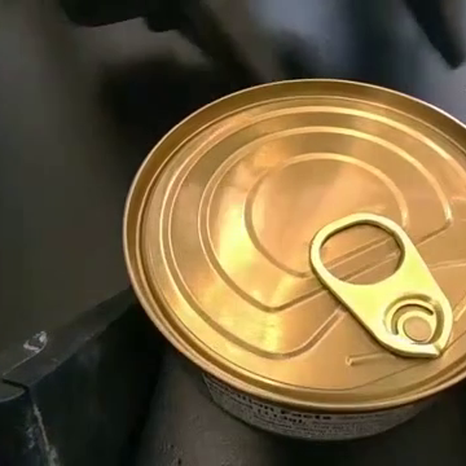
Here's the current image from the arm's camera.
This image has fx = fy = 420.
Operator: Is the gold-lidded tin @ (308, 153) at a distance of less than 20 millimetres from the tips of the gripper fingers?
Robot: No
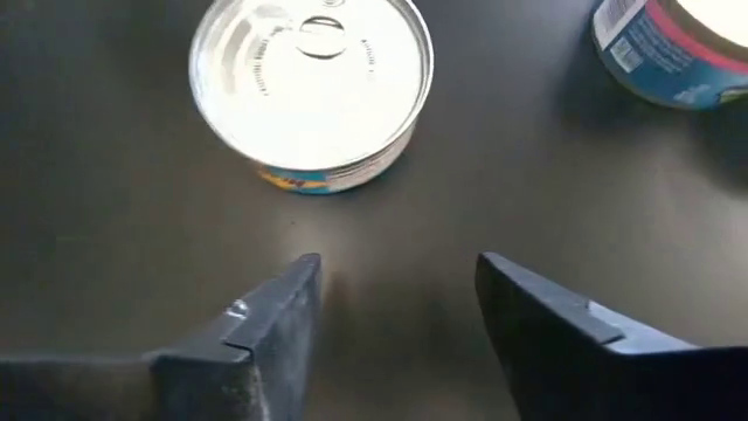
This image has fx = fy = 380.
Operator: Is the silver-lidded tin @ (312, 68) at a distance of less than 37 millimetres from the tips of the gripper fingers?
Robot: No
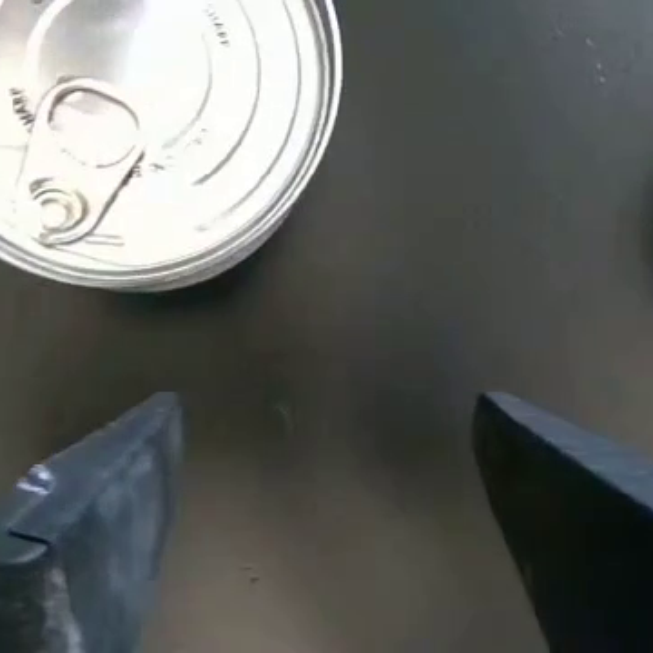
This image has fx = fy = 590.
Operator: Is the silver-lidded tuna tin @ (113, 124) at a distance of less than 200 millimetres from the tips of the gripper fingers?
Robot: Yes
